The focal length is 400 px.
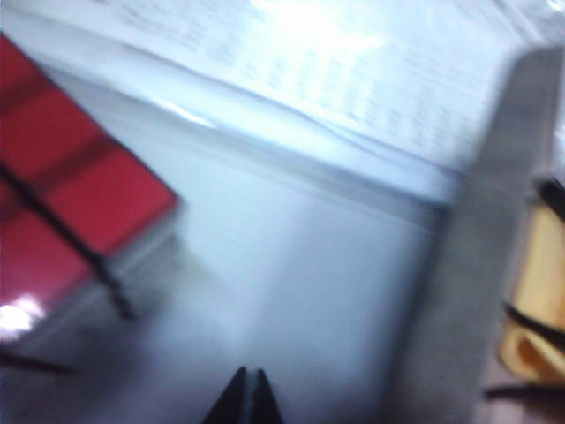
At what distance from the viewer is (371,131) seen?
0.16 metres

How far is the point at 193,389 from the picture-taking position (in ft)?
0.38

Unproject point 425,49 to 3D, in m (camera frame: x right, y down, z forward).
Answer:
(0.059, -0.071, 0.176)

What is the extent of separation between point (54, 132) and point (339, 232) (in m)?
0.10

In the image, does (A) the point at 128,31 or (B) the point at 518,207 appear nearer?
(B) the point at 518,207

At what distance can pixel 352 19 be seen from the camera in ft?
0.57

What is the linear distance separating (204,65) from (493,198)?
0.361ft

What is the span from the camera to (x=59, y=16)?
0.477 feet

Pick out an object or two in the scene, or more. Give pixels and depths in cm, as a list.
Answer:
- red puzzle cube (71, 185): 7.4 cm

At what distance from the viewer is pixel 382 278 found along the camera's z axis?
14.4cm

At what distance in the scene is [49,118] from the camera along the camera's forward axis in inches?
3.06

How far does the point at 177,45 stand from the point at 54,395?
122mm

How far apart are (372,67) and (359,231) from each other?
70 millimetres

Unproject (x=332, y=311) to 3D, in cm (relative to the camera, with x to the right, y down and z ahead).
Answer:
(1.4, 3.3, 13.5)

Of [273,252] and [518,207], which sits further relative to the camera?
[273,252]

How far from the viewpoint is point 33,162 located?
0.07 metres

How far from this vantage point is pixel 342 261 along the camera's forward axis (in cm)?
14.2

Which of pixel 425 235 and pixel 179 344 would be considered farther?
pixel 425 235
